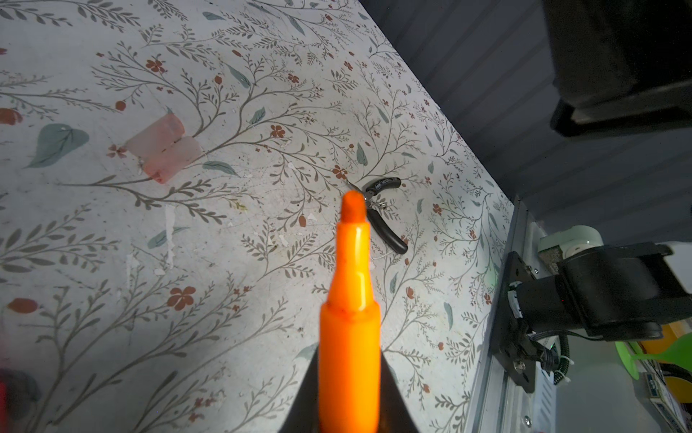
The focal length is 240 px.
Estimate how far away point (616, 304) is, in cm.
24.0
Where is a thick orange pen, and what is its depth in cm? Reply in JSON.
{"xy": [349, 313], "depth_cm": 5.8}
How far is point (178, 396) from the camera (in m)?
0.130
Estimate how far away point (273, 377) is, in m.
0.157
